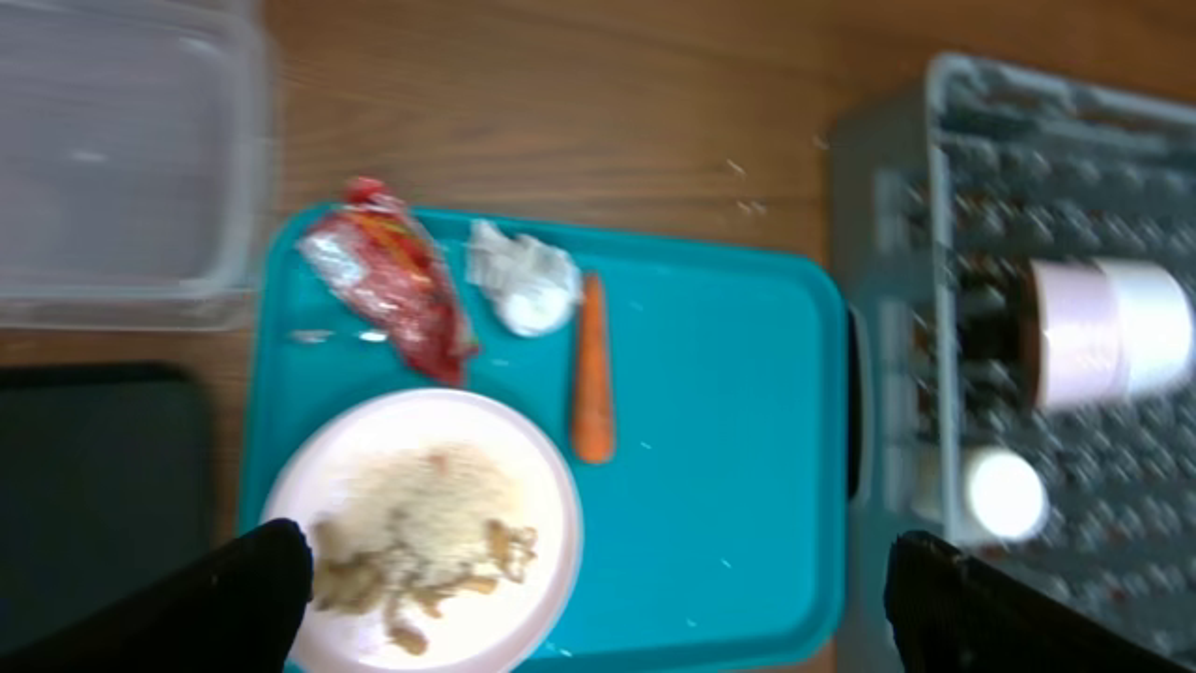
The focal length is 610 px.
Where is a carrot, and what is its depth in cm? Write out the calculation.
Pixel: (591, 393)
Edges: (593, 275), (593, 462)
Span in pixels = 462 − 275 = 187 px
Real span ≈ 12.6 cm
Distance = focal length × real span / span in pixels = 610 × 12.6 / 187 = 41.1 cm
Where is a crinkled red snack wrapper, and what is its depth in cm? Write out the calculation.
Pixel: (367, 245)
Edges: (332, 213), (476, 350)
Span in pixels = √((476 − 332)² + (350 − 213)²) = 199 px
Real span ≈ 11.8 cm
Distance = focal length × real span / span in pixels = 610 × 11.8 / 199 = 36.2 cm
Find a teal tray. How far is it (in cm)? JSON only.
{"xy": [707, 595], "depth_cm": 44.0}
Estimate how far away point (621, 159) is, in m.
0.448
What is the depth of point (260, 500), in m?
0.346
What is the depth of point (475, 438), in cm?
38.5
